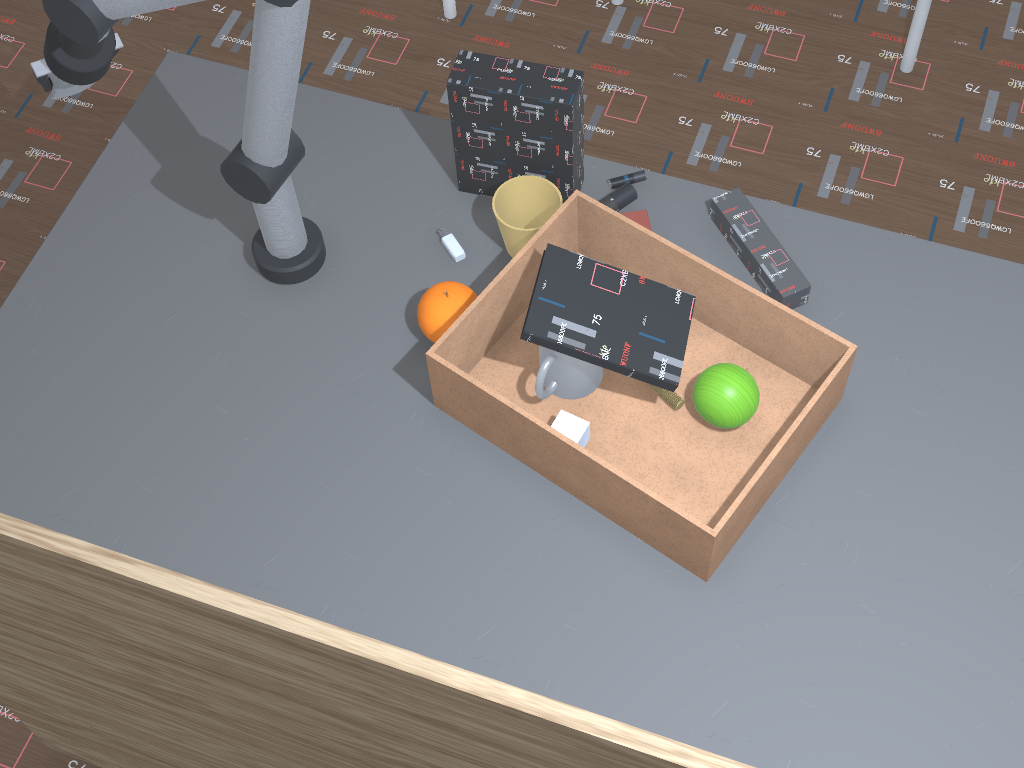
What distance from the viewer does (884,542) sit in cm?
165.0

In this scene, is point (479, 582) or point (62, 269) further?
point (62, 269)

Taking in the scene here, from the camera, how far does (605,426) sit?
1743 mm

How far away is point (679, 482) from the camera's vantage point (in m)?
1.699

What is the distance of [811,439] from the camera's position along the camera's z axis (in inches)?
67.73

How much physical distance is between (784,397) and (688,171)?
51.48 inches

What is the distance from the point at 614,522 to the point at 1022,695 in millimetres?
484

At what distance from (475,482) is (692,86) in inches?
64.61

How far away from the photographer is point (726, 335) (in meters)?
1.800

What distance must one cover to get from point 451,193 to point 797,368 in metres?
0.531

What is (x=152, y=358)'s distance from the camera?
1826mm

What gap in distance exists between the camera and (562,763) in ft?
4.599

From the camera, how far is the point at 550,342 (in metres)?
1.639

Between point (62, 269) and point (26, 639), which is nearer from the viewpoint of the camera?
point (26, 639)

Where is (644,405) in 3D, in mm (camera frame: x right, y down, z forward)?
(163, 26, 1756)

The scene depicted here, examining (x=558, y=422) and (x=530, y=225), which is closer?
(x=558, y=422)

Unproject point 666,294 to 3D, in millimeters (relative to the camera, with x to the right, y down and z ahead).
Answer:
(185, -107, 1711)

